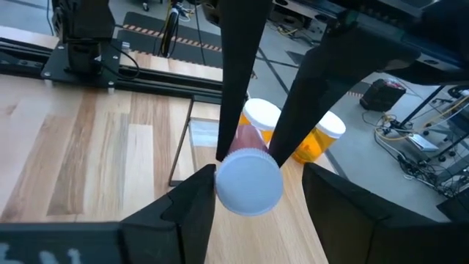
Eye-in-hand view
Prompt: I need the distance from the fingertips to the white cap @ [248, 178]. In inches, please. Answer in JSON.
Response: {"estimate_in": 0.7}

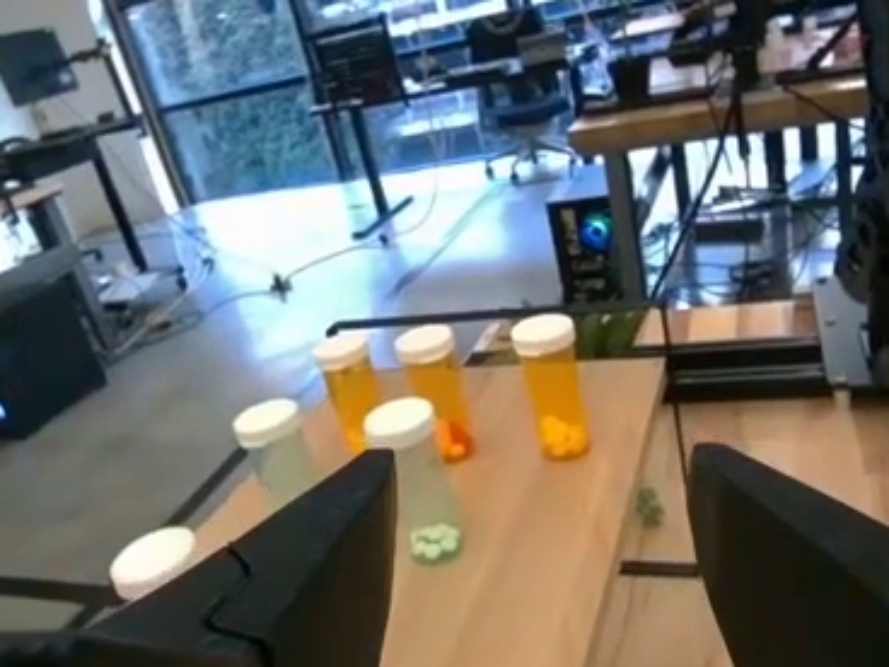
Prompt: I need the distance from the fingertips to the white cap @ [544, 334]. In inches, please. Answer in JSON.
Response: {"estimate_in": 8.7}

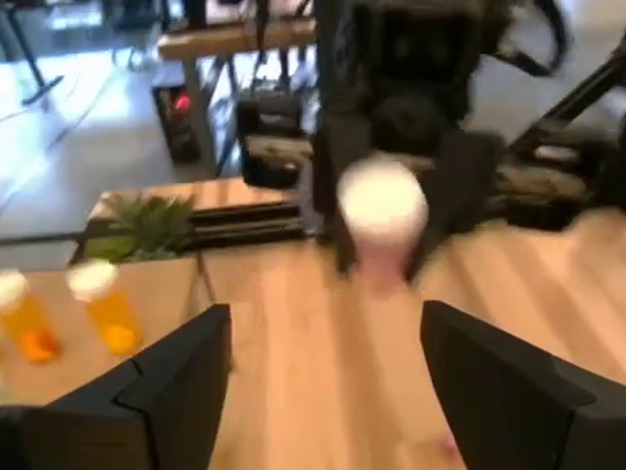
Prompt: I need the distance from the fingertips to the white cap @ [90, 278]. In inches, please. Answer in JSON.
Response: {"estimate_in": 7.2}

